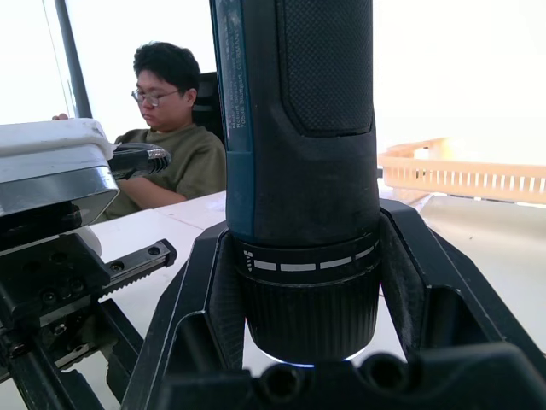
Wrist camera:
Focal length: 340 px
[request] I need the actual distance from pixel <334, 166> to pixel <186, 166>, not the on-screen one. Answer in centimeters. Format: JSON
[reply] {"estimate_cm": 90.4}
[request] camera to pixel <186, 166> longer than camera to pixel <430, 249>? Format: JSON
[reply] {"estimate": true}
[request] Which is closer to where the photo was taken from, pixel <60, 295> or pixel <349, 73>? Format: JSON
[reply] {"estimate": "pixel <349, 73>"}
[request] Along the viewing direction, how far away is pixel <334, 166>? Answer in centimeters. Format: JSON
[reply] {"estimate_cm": 6.9}
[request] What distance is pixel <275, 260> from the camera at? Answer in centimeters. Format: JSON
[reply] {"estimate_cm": 7.5}
